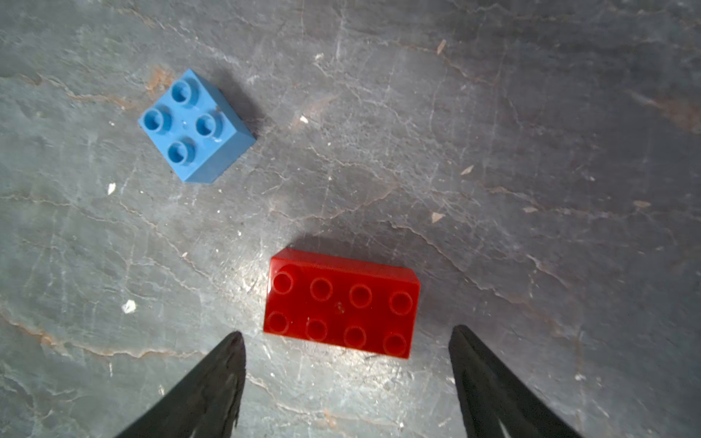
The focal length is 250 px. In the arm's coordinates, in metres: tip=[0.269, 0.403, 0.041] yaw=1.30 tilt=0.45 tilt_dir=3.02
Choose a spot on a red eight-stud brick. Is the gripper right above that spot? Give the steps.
Red eight-stud brick: at (341, 303)
Where the gripper would land: (347, 342)
Offset right in the image ≈ -0.003 m
Offset up in the image ≈ 0.015 m
Image right, in the arm's axes = (cos(yaw), sin(yaw)) = (cos(1.30), sin(1.30)) = (0.267, 0.964)
Image up, in the arm's axes = (-sin(yaw), cos(yaw)) = (-0.964, 0.267)
Move = offset right × image right + offset up × image up = -0.003 × (0.267, 0.964) + 0.015 × (-0.964, 0.267) = (-0.015, 0.001) m
Goal = tip + move = (0.269, 0.403) + (-0.015, 0.001) = (0.254, 0.404) m
Distance to move = √((-0.015)² + 0.001²) = 0.015 m
Lined up (within 0.02 m)? 0.015 < 0.02, so yes
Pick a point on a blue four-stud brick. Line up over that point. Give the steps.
Blue four-stud brick: at (194, 127)
Where the gripper would land: (347, 342)
Offset right in the image ≈ -0.063 m
Offset up in the image ≈ 0.082 m
Image right, in the arm's axes = (cos(yaw), sin(yaw)) = (cos(1.30), sin(1.30)) = (0.267, 0.964)
Image up, in the arm's axes = (-sin(yaw), cos(yaw)) = (-0.964, 0.267)
Move = offset right × image right + offset up × image up = -0.063 × (0.267, 0.964) + 0.082 × (-0.964, 0.267) = (-0.096, -0.039) m
Goal = tip + move = (0.269, 0.403) + (-0.096, -0.039) = (0.173, 0.364) m
Distance to move = √((-0.096)² + (-0.039)²) = 0.104 m
Lined up already (within 0.02 m)? 0.104 ≥ 0.02, so no
